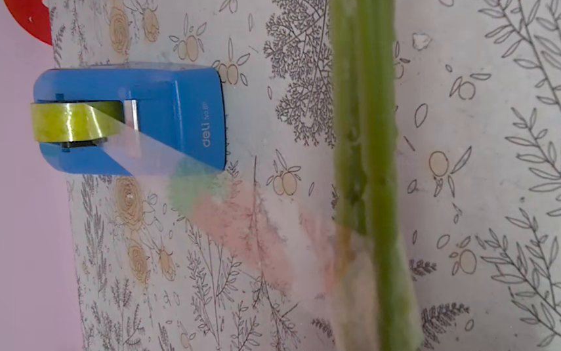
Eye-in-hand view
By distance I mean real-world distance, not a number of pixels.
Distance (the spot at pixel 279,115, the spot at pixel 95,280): 270mm
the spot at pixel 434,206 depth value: 152mm
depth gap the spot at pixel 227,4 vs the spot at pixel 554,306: 95mm
